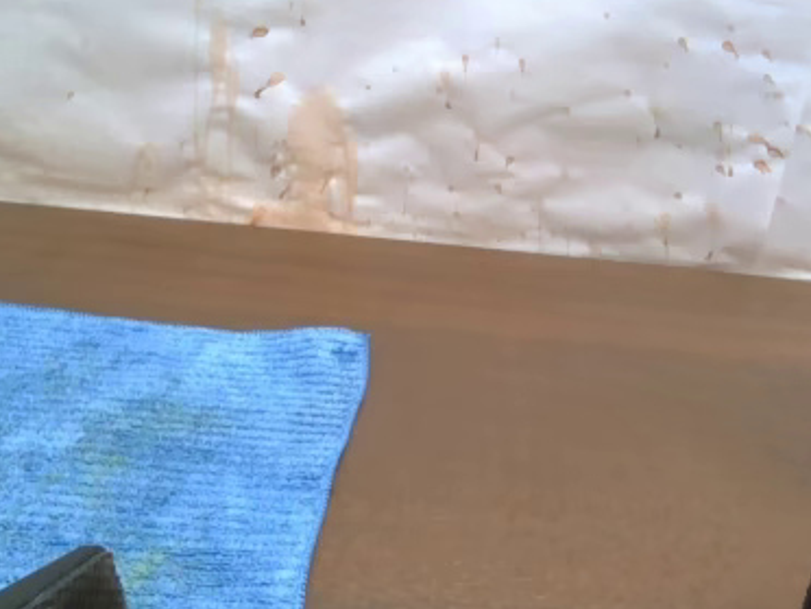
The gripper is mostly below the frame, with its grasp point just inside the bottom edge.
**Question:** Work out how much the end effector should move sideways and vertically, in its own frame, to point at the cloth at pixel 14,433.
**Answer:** 23.3 cm to the left, then 13.2 cm down

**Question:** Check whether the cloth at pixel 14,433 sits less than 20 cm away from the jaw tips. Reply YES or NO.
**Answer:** NO

